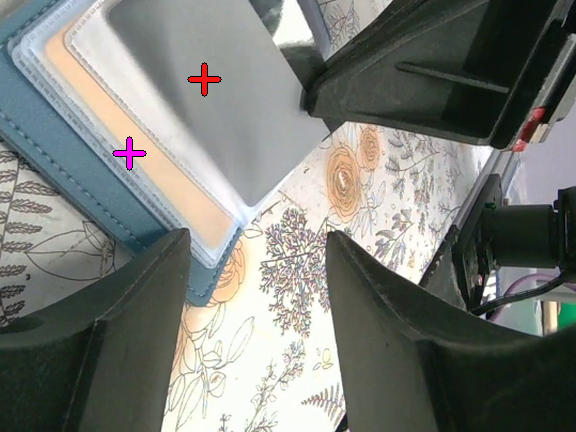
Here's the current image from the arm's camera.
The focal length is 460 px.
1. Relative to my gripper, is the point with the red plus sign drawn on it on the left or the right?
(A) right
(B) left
B
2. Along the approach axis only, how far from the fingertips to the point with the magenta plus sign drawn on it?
8 mm.
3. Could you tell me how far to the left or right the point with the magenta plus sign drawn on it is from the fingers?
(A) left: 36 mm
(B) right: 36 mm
A
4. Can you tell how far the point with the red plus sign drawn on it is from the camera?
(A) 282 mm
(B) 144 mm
B
